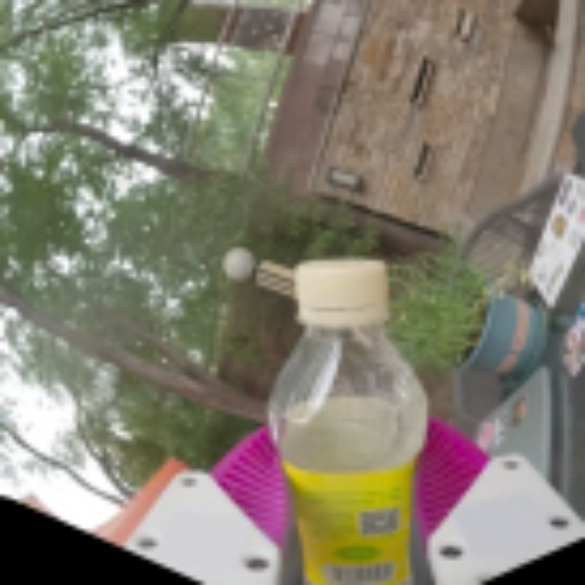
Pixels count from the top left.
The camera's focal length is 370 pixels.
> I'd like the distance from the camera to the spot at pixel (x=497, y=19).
~2.27 m
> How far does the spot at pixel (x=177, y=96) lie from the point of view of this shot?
~3.02 m
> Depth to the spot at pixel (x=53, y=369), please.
~2.83 m
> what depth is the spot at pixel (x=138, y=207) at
~2.78 m
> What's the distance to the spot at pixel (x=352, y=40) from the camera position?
~2.77 m
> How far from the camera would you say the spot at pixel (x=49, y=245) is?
~2.71 m
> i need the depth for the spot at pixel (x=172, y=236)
~2.84 m
